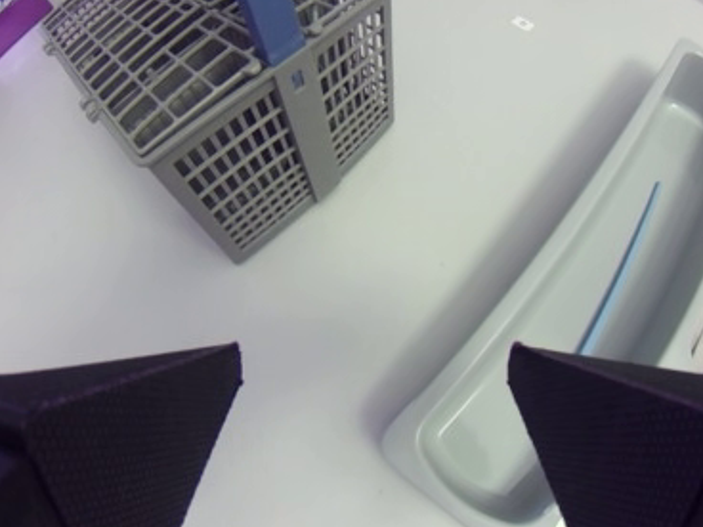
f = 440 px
### Give the depth of point column 298, row 422 relative to the camera. Answer in cm. No need to be exact.
22 centimetres

### Quick one: depth of point column 354, row 159 in cm? No need to be exact.
27 centimetres

### At what distance from the camera does point column 293, row 340 appear in cm? No need to be exact.
24 centimetres

### In this photo, does point column 318, row 138 lie less than 9 centimetres from the point the shot was taken from?
no

### depth of point column 591, row 56
Answer in cm. No need to be exact.
30 centimetres

### So how far away from us is point column 417, row 317 in this picture in cm? No need to be exact.
24 centimetres

